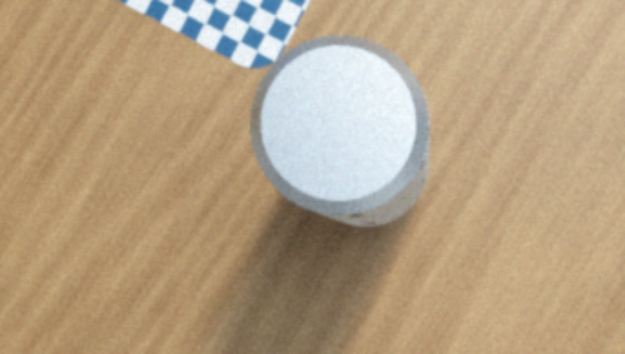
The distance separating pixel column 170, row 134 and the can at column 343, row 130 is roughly 0.159m.
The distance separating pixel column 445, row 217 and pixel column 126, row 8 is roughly 0.162m.
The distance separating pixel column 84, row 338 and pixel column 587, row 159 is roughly 0.227m.
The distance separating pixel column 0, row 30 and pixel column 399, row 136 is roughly 0.227m.
